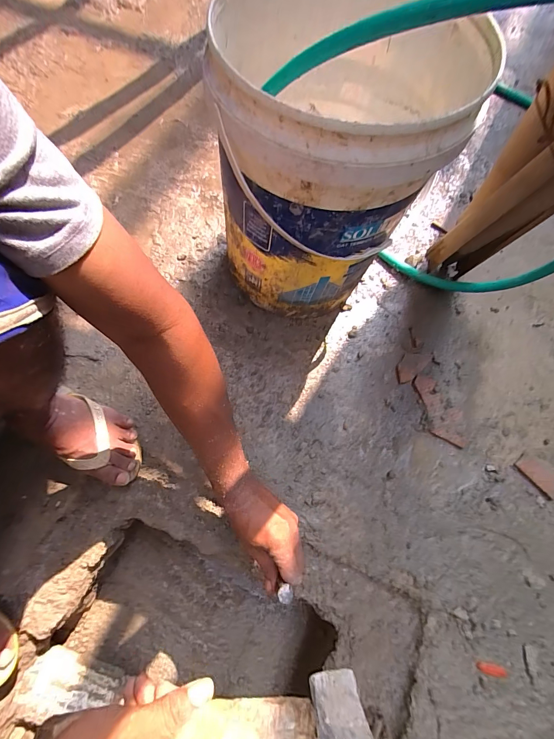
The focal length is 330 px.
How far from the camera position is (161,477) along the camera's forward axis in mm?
540

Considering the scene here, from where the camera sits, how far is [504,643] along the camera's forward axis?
0.489m

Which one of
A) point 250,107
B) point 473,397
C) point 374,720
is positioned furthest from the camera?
point 473,397

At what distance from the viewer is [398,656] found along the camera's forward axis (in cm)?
49.7

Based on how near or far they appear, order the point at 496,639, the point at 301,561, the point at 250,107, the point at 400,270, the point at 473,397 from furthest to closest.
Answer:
1. the point at 400,270
2. the point at 473,397
3. the point at 496,639
4. the point at 301,561
5. the point at 250,107

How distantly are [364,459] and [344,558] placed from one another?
0.152m

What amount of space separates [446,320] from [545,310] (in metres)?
0.194

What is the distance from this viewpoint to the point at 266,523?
0.397 m

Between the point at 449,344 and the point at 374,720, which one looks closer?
the point at 374,720

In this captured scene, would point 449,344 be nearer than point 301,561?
No

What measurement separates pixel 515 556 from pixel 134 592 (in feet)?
2.219

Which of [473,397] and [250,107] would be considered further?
[473,397]

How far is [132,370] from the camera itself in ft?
1.877

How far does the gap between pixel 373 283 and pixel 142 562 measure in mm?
745

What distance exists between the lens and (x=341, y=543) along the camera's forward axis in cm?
51.8

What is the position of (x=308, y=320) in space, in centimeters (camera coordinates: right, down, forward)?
(5.5, -9.3, 64.4)

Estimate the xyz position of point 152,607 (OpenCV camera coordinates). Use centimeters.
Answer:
(-25.6, 48.0, 64.7)

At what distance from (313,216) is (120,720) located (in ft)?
1.568

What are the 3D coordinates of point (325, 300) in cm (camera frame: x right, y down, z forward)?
(8.0, -12.1, 59.4)

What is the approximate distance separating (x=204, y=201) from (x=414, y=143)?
1.683ft

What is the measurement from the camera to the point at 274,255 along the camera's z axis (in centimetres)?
48.1

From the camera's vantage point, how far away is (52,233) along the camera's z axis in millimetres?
181

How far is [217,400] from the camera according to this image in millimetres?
359
